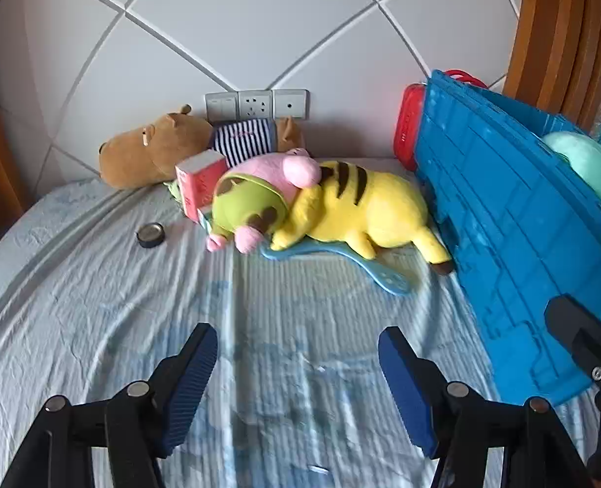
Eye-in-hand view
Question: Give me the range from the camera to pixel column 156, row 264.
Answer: Roughly 484 millimeters

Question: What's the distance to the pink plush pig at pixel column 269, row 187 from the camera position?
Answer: Roughly 436 millimeters

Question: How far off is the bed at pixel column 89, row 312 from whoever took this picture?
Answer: Roughly 399 millimeters

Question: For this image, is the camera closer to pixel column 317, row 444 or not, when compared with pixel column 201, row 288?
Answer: Yes

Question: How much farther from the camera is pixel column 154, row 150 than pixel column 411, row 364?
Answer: Roughly 480 millimeters

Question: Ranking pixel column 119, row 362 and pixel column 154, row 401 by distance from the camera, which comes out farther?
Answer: Pixel column 119, row 362

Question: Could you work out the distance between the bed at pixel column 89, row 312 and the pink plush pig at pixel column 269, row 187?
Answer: Roughly 359 millimeters

